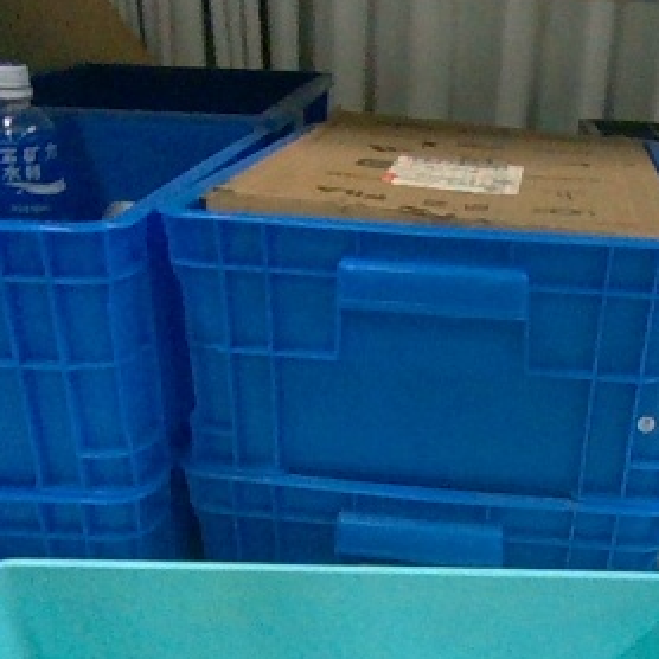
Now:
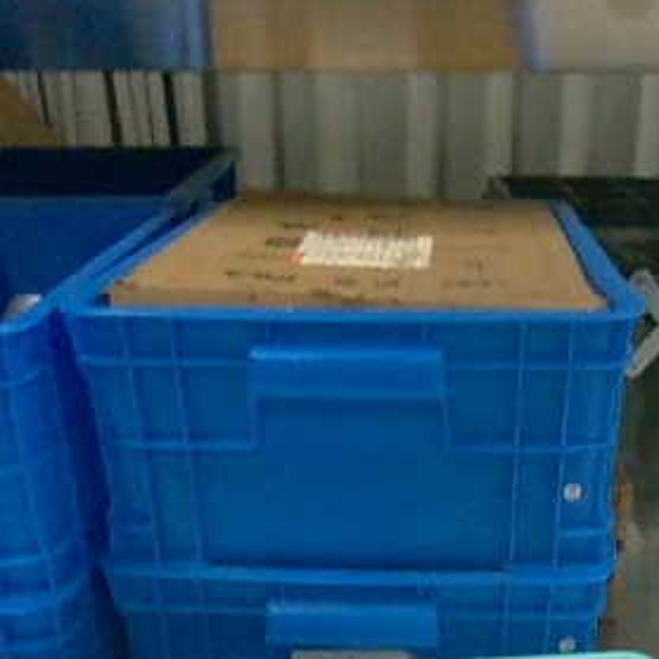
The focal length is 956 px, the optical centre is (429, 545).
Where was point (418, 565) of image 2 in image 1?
[487, 487]
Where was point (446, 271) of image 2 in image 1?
[536, 198]
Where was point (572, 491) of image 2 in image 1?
[646, 423]
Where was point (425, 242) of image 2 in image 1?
[515, 171]
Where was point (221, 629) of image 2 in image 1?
[292, 536]
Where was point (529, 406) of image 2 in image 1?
[610, 334]
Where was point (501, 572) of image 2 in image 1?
[568, 500]
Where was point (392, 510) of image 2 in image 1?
[466, 431]
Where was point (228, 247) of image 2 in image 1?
[321, 165]
